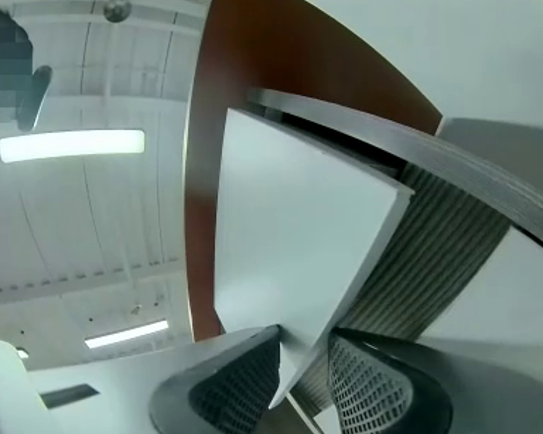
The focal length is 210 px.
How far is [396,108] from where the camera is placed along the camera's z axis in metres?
0.248

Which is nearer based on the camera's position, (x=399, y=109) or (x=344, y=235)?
(x=344, y=235)

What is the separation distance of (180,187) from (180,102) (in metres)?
0.926

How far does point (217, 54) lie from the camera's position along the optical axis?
0.131 meters

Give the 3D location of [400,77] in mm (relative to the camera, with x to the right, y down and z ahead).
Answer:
(162, -187, 219)

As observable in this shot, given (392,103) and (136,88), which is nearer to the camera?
(392,103)

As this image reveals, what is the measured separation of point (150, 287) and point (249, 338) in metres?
3.363

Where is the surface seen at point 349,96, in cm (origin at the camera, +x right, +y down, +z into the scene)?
(8.1, -13.2, 20.3)

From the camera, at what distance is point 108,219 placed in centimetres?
209.1

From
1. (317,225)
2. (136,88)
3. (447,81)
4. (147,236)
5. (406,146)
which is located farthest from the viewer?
(147,236)

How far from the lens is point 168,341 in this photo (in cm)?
358.9

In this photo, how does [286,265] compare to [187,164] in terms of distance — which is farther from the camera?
[187,164]

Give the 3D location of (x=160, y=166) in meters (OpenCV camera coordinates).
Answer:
(-1.163, -0.528, 2.130)

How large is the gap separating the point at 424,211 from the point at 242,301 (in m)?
0.123

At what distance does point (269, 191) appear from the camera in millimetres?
110

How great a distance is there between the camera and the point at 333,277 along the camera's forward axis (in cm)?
8.0

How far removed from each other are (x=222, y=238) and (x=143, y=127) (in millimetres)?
2231

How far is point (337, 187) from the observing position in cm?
7.5

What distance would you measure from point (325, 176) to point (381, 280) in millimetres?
53

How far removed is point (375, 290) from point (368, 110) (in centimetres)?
22.6

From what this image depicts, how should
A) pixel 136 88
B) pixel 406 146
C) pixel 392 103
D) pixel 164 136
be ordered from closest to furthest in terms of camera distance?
pixel 406 146
pixel 392 103
pixel 136 88
pixel 164 136

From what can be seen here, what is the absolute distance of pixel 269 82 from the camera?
159 millimetres

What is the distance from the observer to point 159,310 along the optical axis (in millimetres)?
3118
